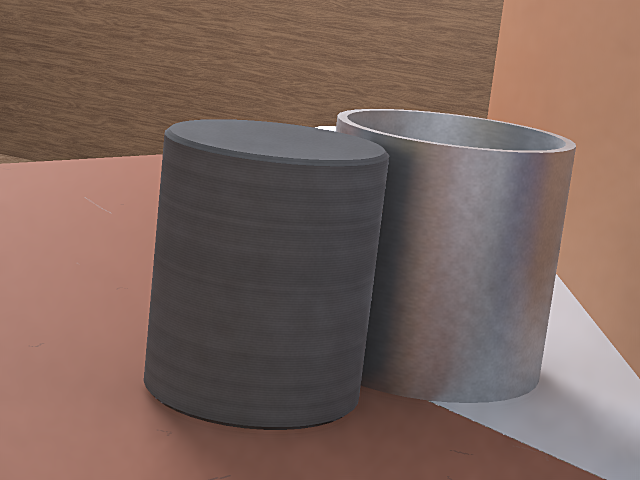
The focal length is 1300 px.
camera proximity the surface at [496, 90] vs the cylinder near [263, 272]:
The cylinder near [263, 272].
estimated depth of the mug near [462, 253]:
375 mm.
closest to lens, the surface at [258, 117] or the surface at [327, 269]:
The surface at [327, 269].
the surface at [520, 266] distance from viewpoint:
383 mm.
